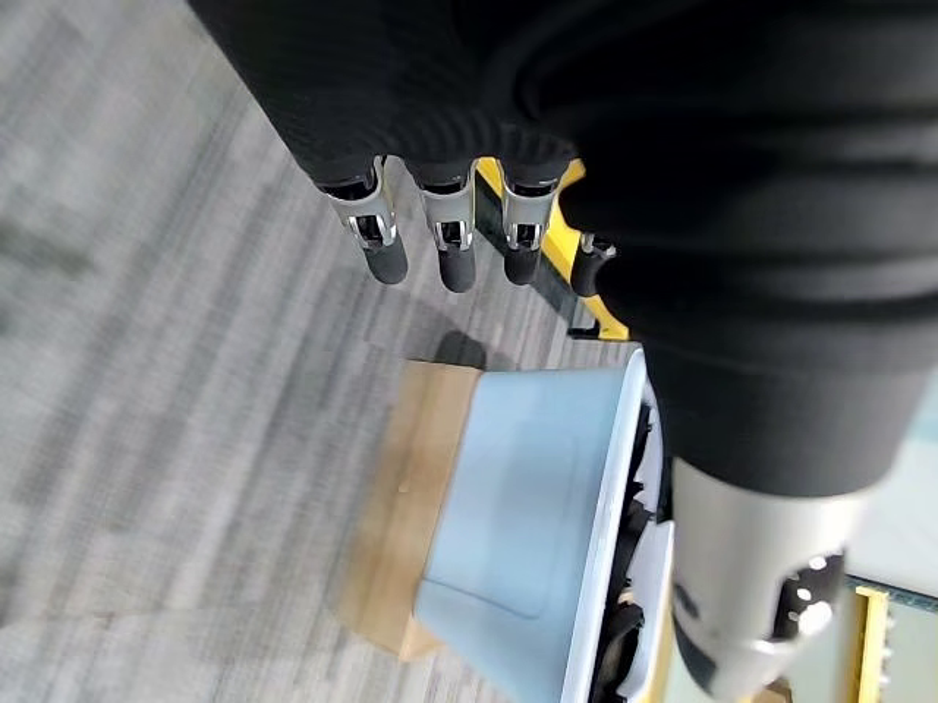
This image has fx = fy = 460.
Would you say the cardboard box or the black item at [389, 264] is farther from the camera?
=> cardboard box
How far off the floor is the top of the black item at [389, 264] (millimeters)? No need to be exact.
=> 461
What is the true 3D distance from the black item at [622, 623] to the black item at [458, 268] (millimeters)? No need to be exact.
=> 602
